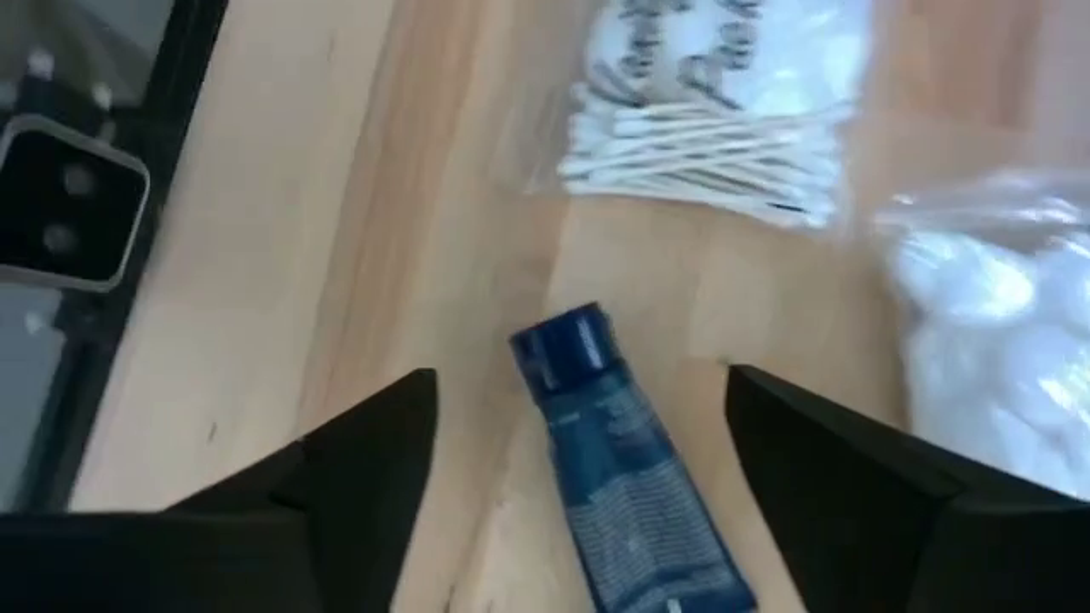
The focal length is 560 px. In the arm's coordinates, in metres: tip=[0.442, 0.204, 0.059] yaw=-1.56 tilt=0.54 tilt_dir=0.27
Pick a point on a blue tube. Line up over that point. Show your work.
Blue tube: pixel (629, 460)
Spot straight below the gripper: (605, 398)
Offset right in the image ~ 0.006 m
Offset up in the image ~ -0.016 m
Image right, in the arm's axes = (cos(yaw), sin(yaw)) = (cos(-1.56), sin(-1.56)) = (0.011, -1.000)
Image up, in the arm's axes = (-sin(yaw), cos(yaw)) = (1.000, 0.011)
Move = offset right * image right + offset up * image up = 0.006 * (0.011, -1.000) + (-0.016) * (1.000, 0.011) = (-0.016, -0.006) m
Target = tip + move = (0.442, 0.204) + (-0.016, -0.006) = (0.426, 0.198) m
Distance to move = sqrt((-0.016)**2 + (-0.006)**2) = 0.017 m
Lined up already (within 0.02 m)? 0.017 < 0.02, so yes
